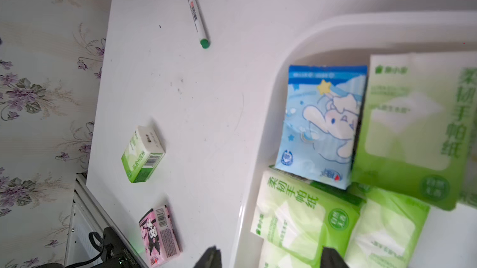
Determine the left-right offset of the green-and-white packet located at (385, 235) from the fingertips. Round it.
right by 8 cm
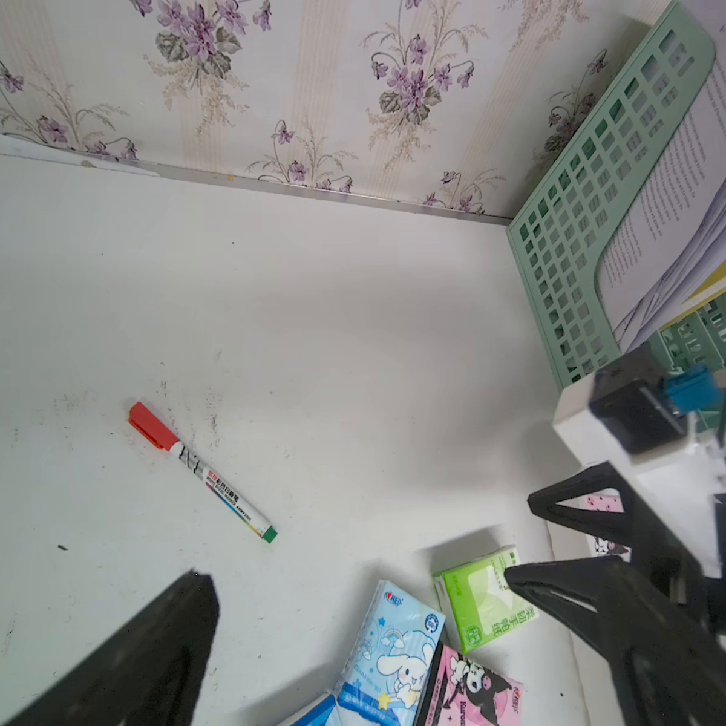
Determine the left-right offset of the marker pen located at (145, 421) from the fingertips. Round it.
left by 20 cm
